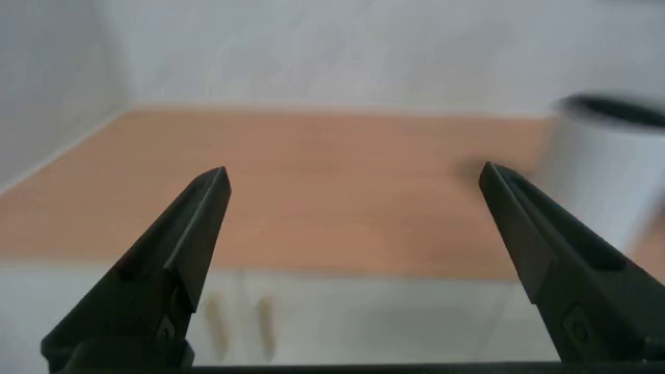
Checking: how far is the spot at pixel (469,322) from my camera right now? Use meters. 0.520 m.
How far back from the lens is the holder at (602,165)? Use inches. 15.2 in.
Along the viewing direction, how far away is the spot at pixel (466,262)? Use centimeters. 43.9 cm.
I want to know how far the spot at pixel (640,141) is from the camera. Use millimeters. 357 mm.
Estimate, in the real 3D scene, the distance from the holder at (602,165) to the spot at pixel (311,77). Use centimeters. 66.5 cm.
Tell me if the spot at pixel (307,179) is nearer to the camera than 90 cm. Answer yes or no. Yes.
